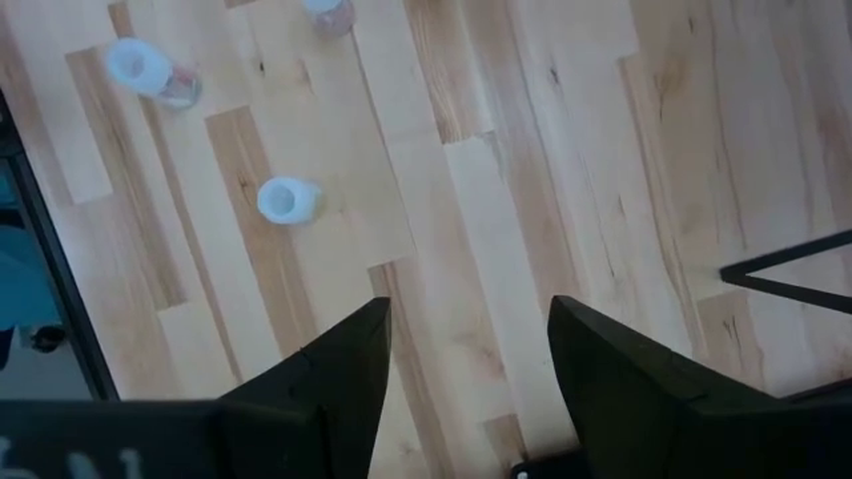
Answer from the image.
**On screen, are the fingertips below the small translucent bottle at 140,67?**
Yes.

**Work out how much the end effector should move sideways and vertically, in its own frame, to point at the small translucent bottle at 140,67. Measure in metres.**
It's 0.204 metres left and 0.066 metres up.

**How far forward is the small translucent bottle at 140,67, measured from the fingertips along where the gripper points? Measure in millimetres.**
The small translucent bottle at 140,67: 210 millimetres.

